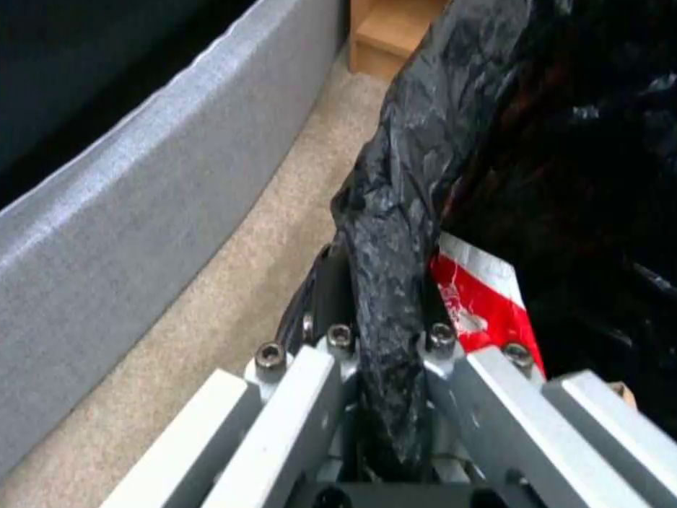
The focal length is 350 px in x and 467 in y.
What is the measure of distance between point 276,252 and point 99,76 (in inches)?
10.21

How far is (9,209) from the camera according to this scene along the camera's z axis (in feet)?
0.979

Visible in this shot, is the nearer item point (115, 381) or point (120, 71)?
point (120, 71)

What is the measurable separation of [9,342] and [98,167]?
5.60 inches

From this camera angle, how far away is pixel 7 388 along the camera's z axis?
1.074ft

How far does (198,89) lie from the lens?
0.397 meters

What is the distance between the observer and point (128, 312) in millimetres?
408

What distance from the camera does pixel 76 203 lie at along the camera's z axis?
0.320m

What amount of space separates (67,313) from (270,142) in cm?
30.5

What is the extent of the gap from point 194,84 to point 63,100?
129 millimetres

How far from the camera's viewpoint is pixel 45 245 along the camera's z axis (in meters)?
0.306

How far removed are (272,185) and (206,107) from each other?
17.5cm

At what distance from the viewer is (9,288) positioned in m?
0.296

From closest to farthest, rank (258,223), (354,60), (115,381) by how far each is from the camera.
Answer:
(115,381) < (258,223) < (354,60)

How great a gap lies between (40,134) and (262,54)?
0.257 m

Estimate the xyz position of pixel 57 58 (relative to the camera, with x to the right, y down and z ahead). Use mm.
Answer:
(-246, -129, 299)

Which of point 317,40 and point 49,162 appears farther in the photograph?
point 317,40

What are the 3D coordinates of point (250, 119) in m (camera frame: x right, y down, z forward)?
(-0.120, -0.138, 0.476)

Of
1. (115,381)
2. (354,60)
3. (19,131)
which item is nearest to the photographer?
(19,131)

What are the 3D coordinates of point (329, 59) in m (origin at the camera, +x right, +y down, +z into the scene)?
(-0.017, -0.279, 0.667)

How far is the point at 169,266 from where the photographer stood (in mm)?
433

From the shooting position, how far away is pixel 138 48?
0.357 meters

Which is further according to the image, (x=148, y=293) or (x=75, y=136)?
(x=148, y=293)
